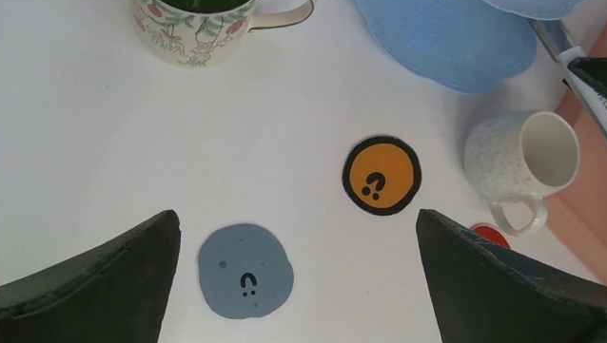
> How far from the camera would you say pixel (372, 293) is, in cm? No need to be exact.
Looks like 41 cm.
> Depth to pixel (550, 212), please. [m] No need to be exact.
0.47 m.
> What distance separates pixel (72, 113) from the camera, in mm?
It's about 340 mm away.
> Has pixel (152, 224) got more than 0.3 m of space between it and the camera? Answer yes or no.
No.
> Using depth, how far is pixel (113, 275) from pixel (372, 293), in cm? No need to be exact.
~34 cm
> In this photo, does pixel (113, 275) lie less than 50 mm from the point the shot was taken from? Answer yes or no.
No.
